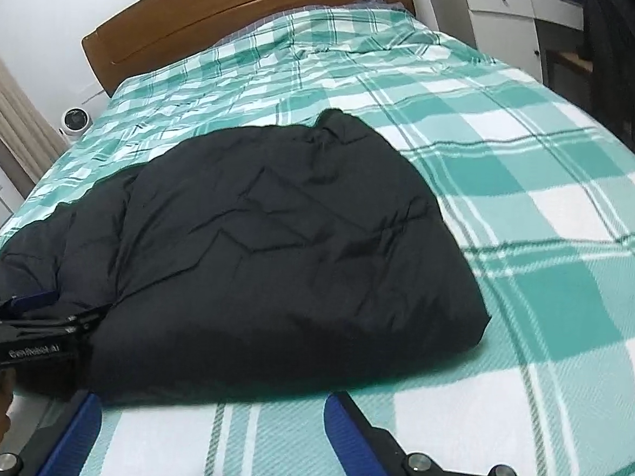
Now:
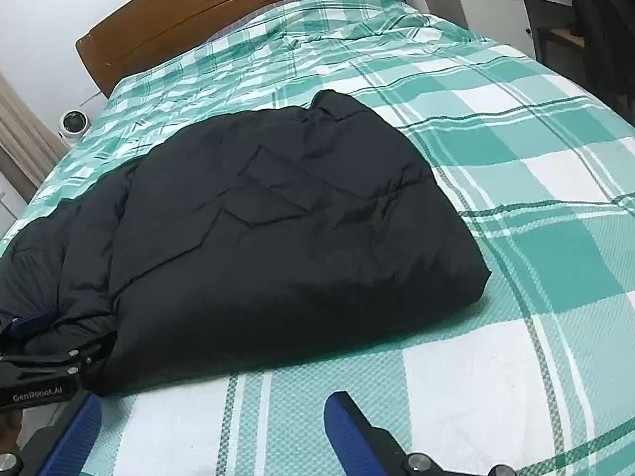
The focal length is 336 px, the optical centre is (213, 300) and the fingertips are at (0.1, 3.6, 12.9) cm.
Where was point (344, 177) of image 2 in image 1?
[349, 206]
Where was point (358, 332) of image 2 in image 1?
[352, 371]
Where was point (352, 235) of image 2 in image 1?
[354, 269]
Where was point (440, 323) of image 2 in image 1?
[434, 368]
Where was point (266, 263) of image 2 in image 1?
[262, 295]
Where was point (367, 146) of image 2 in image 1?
[374, 174]
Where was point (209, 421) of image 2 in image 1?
[193, 452]
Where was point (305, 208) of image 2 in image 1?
[307, 238]
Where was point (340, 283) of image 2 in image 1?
[338, 320]
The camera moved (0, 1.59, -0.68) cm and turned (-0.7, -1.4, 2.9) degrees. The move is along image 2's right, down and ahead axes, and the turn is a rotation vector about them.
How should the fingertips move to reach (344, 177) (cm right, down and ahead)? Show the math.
Match in image 1: (349, 206)
Lens distortion: too large to triangulate
Depth by eye: about 19.5 cm
Right of the camera: about 8.5 cm
Down from the camera: about -8.0 cm
From the fingertips = (right, down, depth) - fingertips = (8.5, -8.0, 19.5) - (0.1, 3.6, 12.9) = (8.4, -11.6, 6.6) cm
Between the fingers? no
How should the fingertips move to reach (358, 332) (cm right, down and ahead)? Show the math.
Match in image 1: (352, 371)
Lens distortion: too large to triangulate
Depth by eye: about 17.1 cm
Right of the camera: about 7.9 cm
Down from the camera: about 1.8 cm
From the fingertips = (right, down, depth) - fingertips = (7.9, 1.8, 17.1) - (0.1, 3.6, 12.9) = (7.8, -1.8, 4.2) cm
Between the fingers? no
